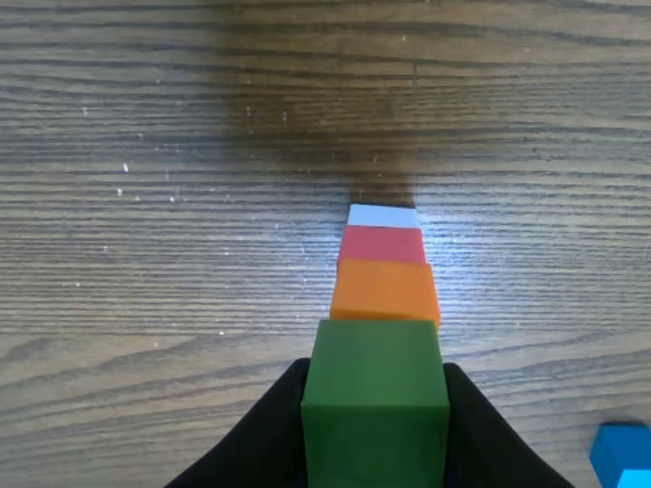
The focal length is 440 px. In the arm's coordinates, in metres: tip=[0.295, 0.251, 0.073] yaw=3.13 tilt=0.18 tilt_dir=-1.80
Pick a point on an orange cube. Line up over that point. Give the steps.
Orange cube: pixel (385, 290)
Spot straight below the gripper: (378, 379)
Error right in the image ≈ 0.002 m
Error up in the image ≈ 0.008 m
Image right, in the arm's axes = (cos(yaw), sin(yaw)) = (cos(3.13), sin(3.13)) = (-1.000, 0.012)
Image up, in the arm's axes = (-sin(yaw), cos(yaw)) = (-0.012, -1.000)
Move = error right · image right + error up · image up = 0.002 · (-1.000, 0.012) + 0.008 · (-0.012, -1.000) = (-0.002, -0.008) m
Target = tip + move = (0.295, 0.251) + (-0.002, -0.008) = (0.293, 0.243) m
Distance to move = √((-0.002)² + (-0.008)²) = 0.008 m
Already lined up (within 0.02 m)? 0.008 < 0.02, so yes
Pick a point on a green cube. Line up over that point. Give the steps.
Green cube: pixel (373, 407)
Spot straight below the gripper: (378, 379)
Error right in the image ≈ 0.000 m
Error up in the image ≈ 0.007 m, after correcting for the viewing angle (in raw pixels, the point is below the landing spot)
Image right, in the arm's axes = (cos(yaw), sin(yaw)) = (cos(3.13), sin(3.13)) = (-1.000, 0.012)
Image up, in the arm's axes = (-sin(yaw), cos(yaw)) = (-0.012, -1.000)
Move = error right · image right + error up · image up = 0.000 · (-1.000, 0.012) + 0.007 · (-0.012, -1.000) = (0.000, -0.007) m
Target = tip + move = (0.295, 0.251) + (0.000, -0.007) = (0.295, 0.244) m
Distance to move = √(0.000² + (-0.007)²) = 0.007 m
Already lined up (within 0.02 m)? 0.007 < 0.02, so yes
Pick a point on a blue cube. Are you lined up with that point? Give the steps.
Blue cube: pixel (634, 465)
Spot straight below the gripper: (378, 379)
Error right in the image ≈ 0.113 m
Error up in the image ≈ -0.112 m
Image right, in the arm's axes = (cos(yaw), sin(yaw)) = (cos(3.13), sin(3.13)) = (-1.000, 0.012)
Image up, in the arm's axes = (-sin(yaw), cos(yaw)) = (-0.012, -1.000)
Move = error right · image right + error up · image up = 0.113 · (-1.000, 0.012) + (-0.112) · (-0.012, -1.000) = (-0.112, 0.113) m
Target = tip + move = (0.295, 0.251) + (-0.112, 0.113) = (0.183, 0.364) m
Distance to move = √((-0.112)² + 0.113²) = 0.159 m
Lined up (within 0.02 m)? 0.159 ≥ 0.02, so no
